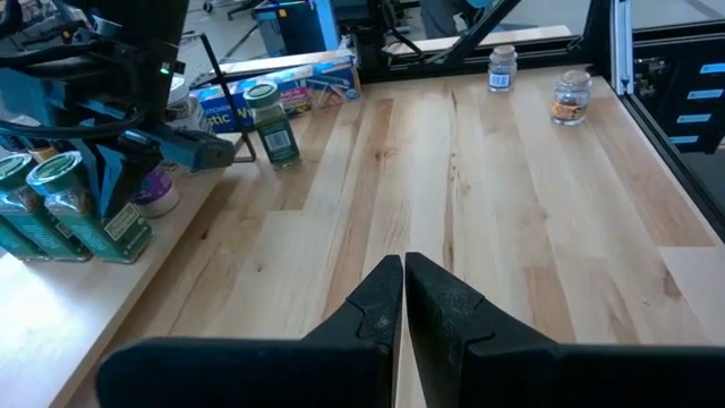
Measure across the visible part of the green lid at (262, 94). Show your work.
Real span ~ 4.0 cm
Edges: (247, 101), (277, 89)
Span in the image = sqrt((277 - 247)**2 + (101 - 89)**2) = 32 px
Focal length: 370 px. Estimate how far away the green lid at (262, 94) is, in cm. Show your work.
Depth = focal length * real span / span in the image = 370 * 4.0 / 32 = 46.2 cm
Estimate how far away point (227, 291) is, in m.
0.370
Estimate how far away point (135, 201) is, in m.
0.386
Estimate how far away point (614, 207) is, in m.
0.366
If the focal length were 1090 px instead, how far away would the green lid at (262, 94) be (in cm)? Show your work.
Depth = focal length * real span / span in the image = 1090 * 4.0 / 32 = 136.2 cm
